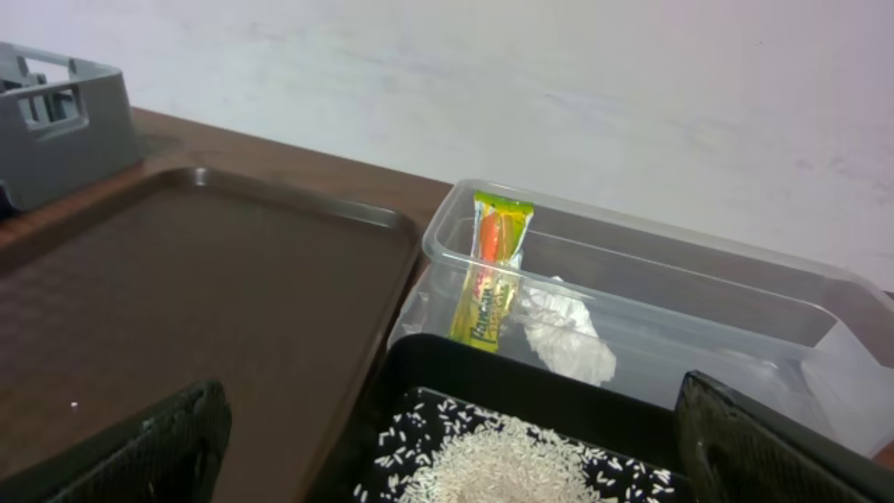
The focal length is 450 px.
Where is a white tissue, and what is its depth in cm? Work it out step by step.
Position in the image: (563, 337)
Opposite edges: (536, 351), (590, 319)
Size in the image = √((590 − 536)² + (351 − 319)²) = 63 px
True size ≈ 4.5 cm
Distance from the camera = focal length × true size / size in the image = 450 × 4.5 / 63 = 32.1 cm
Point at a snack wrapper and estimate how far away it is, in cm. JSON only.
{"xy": [504, 215], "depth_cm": 34.9}
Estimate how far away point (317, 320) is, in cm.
35.1
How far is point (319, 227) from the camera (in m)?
0.467
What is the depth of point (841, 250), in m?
0.539
